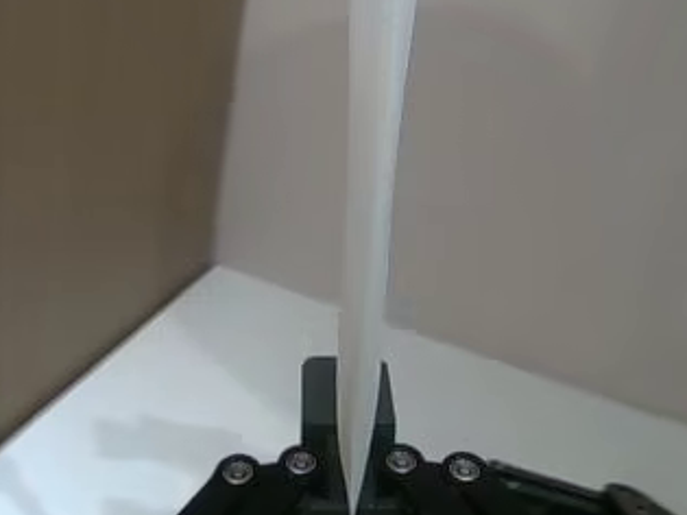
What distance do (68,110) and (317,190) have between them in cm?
23.8

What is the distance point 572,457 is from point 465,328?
126 mm

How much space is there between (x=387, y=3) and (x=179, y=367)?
0.539m

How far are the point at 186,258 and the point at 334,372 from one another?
57.6 cm

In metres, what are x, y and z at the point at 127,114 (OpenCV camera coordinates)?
(-0.144, -0.096, 0.564)

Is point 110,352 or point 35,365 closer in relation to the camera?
point 35,365

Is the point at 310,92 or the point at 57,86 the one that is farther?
the point at 310,92

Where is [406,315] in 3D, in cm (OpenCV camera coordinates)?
(5.1, 4.6, 71.0)

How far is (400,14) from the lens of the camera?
12.6 centimetres

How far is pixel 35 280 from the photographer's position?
53.9 centimetres

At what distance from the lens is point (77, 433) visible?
21.25 inches

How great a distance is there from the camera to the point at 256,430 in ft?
1.947

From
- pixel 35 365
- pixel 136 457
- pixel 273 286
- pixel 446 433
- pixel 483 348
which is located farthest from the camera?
pixel 273 286

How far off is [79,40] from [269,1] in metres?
0.191

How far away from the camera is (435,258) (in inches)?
26.65

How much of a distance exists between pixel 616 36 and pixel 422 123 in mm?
150

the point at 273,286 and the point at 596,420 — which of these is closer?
the point at 596,420

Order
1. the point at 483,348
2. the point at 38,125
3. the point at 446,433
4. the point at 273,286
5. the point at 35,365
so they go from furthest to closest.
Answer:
the point at 273,286, the point at 483,348, the point at 446,433, the point at 35,365, the point at 38,125

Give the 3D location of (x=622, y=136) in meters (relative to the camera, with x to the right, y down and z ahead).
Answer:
(0.187, -0.082, 0.579)

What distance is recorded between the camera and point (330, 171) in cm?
67.4

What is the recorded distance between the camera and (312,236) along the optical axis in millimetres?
706

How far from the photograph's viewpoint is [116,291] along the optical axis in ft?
2.111

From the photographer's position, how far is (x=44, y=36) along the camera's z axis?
44.9 centimetres
